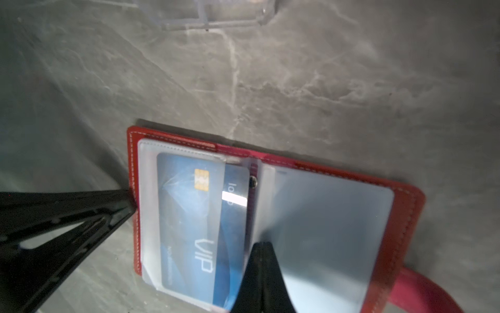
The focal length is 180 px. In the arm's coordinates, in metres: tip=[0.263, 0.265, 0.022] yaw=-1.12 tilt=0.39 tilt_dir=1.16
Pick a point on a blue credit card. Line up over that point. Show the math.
Blue credit card: at (189, 216)
Going straight down, the gripper lands at: (263, 238)
Offset right in the picture ≈ -0.040 m
Offset up in the picture ≈ 0.014 m
Picture right, in the arm's axes = (cos(yaw), sin(yaw)) = (cos(-1.12), sin(-1.12)) = (0.436, -0.900)
Picture up, in the arm's axes = (-sin(yaw), cos(yaw)) = (0.900, 0.436)
Move = offset right × picture right + offset up × picture up = -0.040 × (0.436, -0.900) + 0.014 × (0.900, 0.436) = (-0.005, 0.042) m
Goal = tip + move = (0.263, 0.265) + (-0.005, 0.042) = (0.258, 0.307) m
Distance to move = √((-0.005)² + 0.042²) = 0.042 m
Lined up before the move (within 0.02 m)? 0.042 ≥ 0.02, so no
